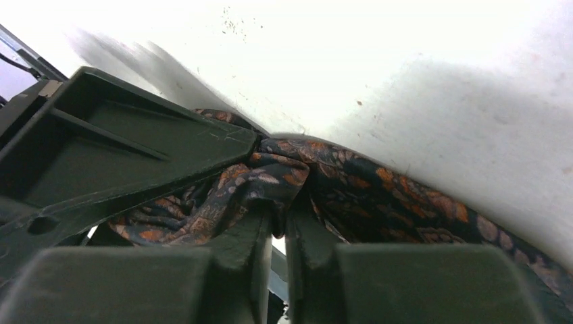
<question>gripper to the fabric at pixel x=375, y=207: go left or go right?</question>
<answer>Relative to my fingers, the fabric at pixel x=375, y=207 is on my right.</answer>
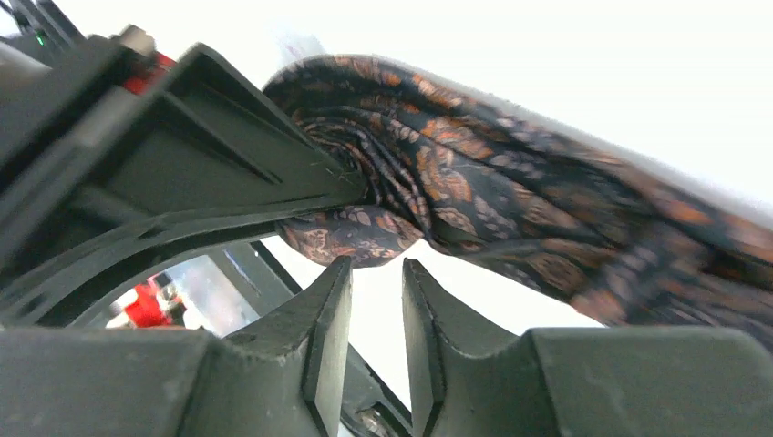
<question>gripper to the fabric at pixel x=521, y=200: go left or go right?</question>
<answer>Relative to my fingers, the fabric at pixel x=521, y=200 is on my right.</answer>
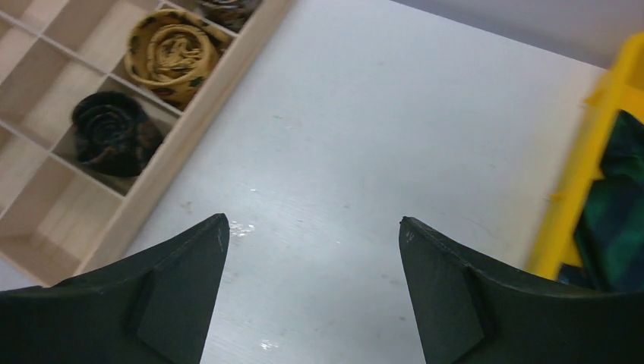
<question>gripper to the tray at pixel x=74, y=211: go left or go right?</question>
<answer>Relative to my fingers, the tray at pixel x=74, y=211 is on my left.</answer>
